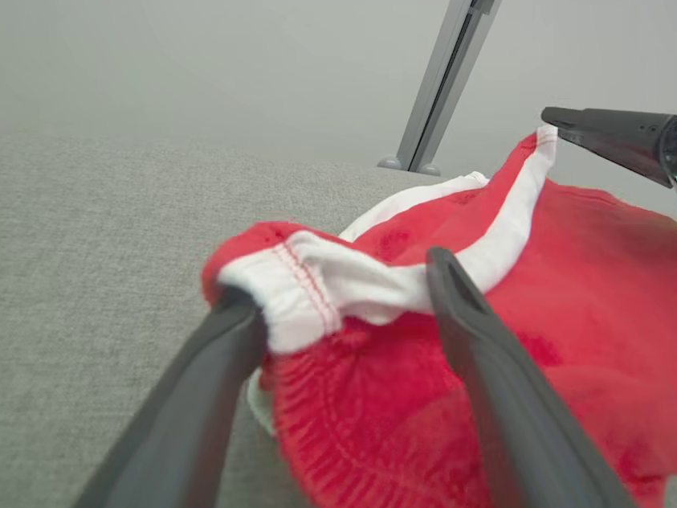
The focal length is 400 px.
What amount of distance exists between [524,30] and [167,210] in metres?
0.55

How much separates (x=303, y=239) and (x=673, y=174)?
0.23 m

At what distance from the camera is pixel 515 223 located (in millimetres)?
202

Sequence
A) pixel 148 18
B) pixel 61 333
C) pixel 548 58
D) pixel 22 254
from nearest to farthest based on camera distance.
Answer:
pixel 61 333
pixel 22 254
pixel 148 18
pixel 548 58

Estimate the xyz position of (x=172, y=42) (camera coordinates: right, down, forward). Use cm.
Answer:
(-21.0, -26.8, 49.2)

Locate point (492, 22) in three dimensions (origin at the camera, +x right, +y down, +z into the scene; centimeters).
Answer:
(21.0, -31.7, 50.4)

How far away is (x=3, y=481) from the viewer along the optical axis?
10.9cm

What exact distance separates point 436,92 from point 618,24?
10.95 inches

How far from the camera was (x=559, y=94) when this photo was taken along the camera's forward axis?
58.0 cm

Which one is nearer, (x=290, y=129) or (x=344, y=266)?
(x=344, y=266)

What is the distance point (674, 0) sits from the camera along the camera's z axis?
0.50 m

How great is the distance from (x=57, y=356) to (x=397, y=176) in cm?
24.5

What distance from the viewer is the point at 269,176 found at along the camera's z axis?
0.27 meters

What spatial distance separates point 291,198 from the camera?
0.25 meters

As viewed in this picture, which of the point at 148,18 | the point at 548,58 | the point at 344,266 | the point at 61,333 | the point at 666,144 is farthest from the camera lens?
the point at 548,58

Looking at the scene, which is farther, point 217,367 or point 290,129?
point 290,129

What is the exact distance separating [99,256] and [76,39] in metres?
0.46

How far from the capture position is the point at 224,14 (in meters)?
0.47

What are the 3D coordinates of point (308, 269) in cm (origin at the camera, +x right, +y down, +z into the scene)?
(-0.7, 0.3, 9.1)

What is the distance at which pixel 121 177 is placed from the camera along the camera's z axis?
0.23m

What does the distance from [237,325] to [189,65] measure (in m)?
0.54

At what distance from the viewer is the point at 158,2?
461 mm

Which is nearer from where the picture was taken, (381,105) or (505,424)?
(505,424)
